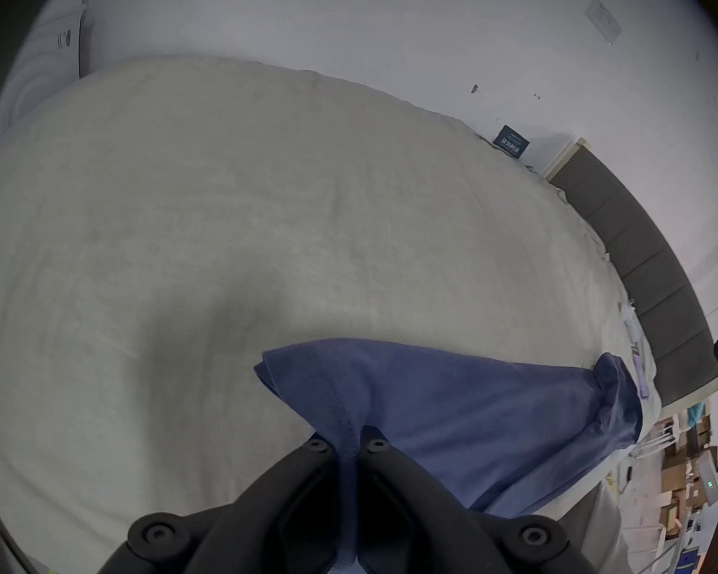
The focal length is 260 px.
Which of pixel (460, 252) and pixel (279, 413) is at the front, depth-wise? pixel (279, 413)
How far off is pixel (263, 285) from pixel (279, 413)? 9.6 cm
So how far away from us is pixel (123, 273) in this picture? 15.0 cm
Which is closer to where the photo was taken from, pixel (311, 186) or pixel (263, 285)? pixel (263, 285)
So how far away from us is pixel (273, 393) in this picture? 15.3 cm
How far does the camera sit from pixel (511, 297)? 31.8 cm
